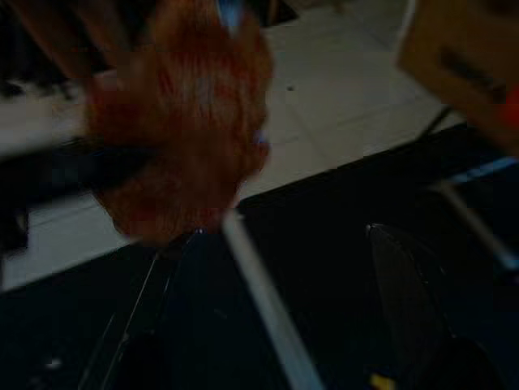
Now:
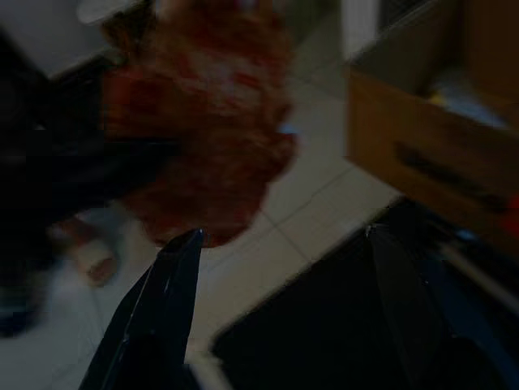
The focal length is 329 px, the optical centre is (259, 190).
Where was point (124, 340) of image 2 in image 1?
on the gripper
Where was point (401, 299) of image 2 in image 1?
on the gripper
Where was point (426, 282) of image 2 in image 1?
on the gripper
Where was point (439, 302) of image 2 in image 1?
on the gripper
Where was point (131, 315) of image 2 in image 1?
on the gripper
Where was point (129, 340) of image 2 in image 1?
on the gripper
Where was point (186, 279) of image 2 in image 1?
on the gripper
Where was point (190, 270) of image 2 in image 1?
on the gripper
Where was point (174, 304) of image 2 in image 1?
on the gripper
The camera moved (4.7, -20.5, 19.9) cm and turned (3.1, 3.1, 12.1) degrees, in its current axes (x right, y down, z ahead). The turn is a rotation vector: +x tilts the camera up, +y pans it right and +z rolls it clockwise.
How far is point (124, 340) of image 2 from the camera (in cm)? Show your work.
Same point in image 1: it moves with the camera, so can't triangulate
Depth ≈ 6.6 cm
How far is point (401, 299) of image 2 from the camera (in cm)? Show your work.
Same point in image 1: it moves with the camera, so can't triangulate
Depth ≈ 8.5 cm
